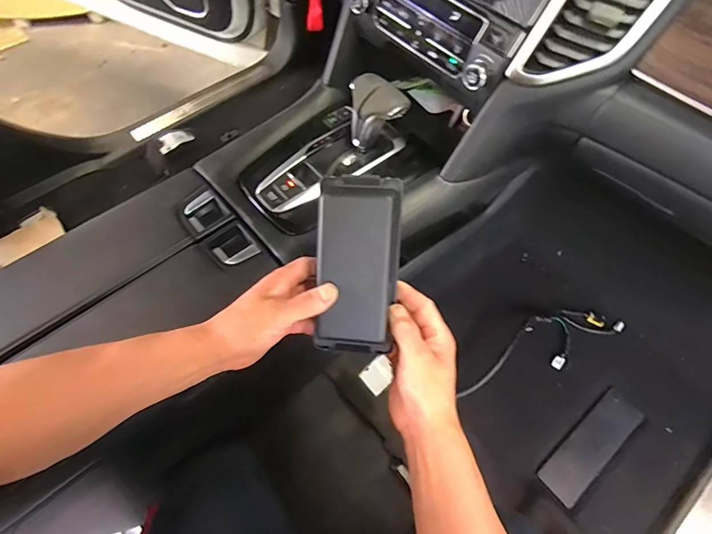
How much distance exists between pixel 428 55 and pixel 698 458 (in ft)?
2.872

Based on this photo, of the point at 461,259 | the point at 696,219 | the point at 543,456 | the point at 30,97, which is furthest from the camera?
the point at 30,97

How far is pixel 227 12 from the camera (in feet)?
4.289

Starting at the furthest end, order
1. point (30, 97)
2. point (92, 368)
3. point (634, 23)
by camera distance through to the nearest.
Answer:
point (30, 97), point (634, 23), point (92, 368)

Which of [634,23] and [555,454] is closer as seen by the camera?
[634,23]

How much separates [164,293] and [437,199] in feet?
1.122

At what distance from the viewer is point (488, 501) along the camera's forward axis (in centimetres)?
34.0

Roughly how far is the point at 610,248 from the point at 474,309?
346mm

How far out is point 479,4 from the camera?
44.1 centimetres

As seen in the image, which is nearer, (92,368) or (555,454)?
(92,368)

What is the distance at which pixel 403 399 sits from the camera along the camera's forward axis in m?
0.372

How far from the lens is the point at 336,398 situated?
81.2 centimetres

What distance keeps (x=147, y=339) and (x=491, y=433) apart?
26.83 inches

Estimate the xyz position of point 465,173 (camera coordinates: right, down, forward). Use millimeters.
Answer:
(139, -118, 518)

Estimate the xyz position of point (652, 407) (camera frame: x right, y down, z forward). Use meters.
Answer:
(0.592, 0.280, 0.817)

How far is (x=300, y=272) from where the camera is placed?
0.413 m

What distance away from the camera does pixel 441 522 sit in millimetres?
336

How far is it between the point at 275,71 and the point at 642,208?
107.5cm

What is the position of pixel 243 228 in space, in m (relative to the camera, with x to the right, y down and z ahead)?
(-0.134, -0.046, 0.487)

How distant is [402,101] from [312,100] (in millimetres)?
168

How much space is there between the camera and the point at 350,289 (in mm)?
395

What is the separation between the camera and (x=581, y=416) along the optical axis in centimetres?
81.2

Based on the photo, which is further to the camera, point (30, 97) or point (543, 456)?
point (30, 97)
